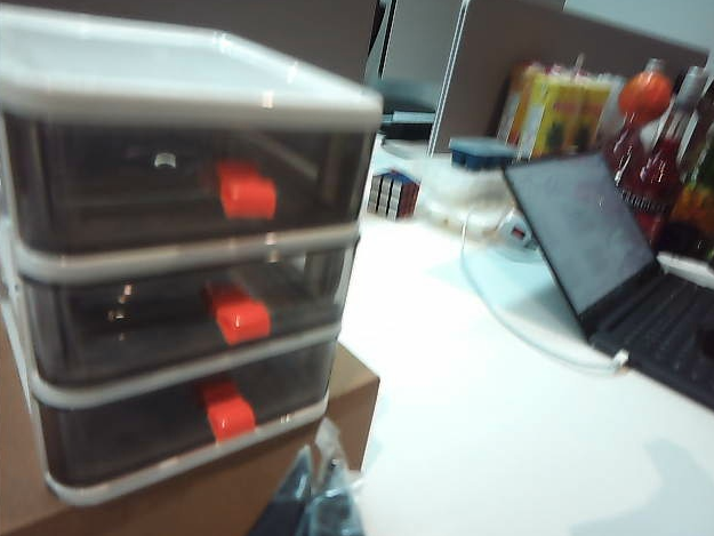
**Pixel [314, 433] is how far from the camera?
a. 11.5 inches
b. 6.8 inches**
a

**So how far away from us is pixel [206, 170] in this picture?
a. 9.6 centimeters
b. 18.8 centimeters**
b

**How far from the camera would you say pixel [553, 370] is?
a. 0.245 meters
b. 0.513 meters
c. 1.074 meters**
b

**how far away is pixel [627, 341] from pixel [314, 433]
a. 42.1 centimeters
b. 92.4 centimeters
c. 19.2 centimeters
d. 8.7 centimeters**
a

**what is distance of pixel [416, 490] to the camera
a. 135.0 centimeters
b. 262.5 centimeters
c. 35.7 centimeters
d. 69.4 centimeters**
c

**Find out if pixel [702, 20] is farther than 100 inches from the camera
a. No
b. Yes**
a

